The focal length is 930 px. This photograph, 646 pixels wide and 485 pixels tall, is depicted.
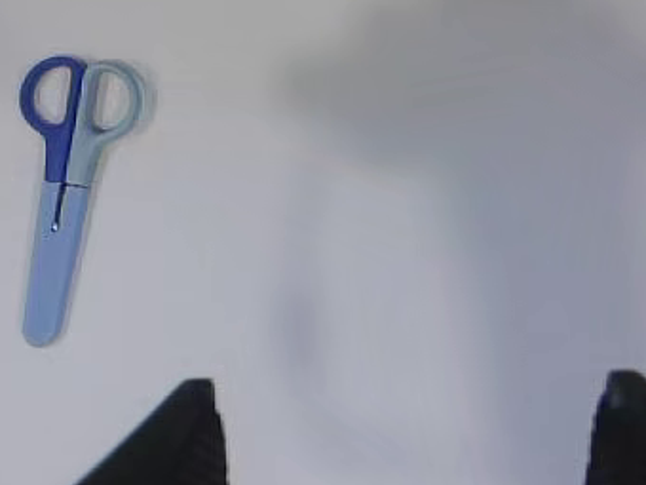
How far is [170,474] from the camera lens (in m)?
0.096

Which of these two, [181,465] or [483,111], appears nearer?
[181,465]

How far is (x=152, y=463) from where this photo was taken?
96 mm

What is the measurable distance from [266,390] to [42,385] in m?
0.095

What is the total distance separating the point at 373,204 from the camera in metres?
0.395

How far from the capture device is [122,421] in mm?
404

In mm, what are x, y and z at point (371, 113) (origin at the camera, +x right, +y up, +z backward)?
(21, 55, -397)

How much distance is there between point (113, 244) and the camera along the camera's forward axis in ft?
1.344

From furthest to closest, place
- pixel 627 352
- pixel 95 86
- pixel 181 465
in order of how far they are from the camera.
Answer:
pixel 95 86 → pixel 627 352 → pixel 181 465

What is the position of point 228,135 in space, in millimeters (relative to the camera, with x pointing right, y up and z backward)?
(-40, 46, -406)

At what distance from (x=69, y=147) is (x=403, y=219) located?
146 mm

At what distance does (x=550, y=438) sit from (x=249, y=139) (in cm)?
17.8

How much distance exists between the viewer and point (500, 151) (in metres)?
0.388

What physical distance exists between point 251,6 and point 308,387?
0.543 ft

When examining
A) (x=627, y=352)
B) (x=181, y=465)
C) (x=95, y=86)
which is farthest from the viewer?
(x=95, y=86)

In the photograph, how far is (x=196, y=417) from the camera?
4.19 inches

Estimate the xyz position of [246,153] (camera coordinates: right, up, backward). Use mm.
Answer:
(-33, 38, -404)

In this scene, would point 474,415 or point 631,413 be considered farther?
point 474,415

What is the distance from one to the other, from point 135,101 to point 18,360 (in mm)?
120

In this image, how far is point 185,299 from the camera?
0.403 meters

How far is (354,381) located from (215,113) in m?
0.129

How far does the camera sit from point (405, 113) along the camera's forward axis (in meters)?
0.395
